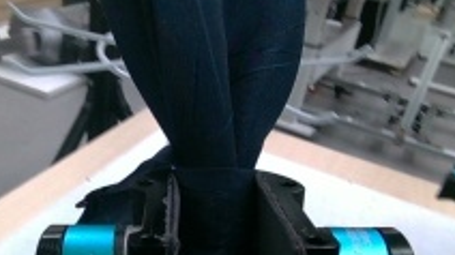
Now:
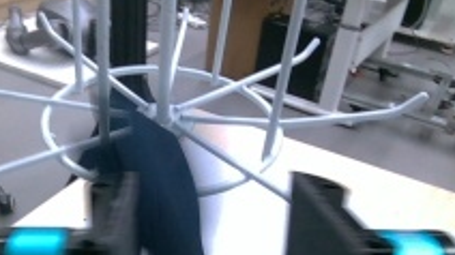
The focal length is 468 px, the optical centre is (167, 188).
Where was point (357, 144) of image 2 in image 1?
hidden
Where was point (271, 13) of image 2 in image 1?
hidden
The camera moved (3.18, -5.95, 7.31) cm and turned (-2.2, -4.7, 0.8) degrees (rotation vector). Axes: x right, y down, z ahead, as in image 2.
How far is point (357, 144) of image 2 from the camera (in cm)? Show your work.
In image 1: hidden, so can't triangulate
Depth ≈ 184.6 cm
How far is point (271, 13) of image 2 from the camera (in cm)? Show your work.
In image 1: hidden, so can't triangulate
Depth ≈ 209.4 cm
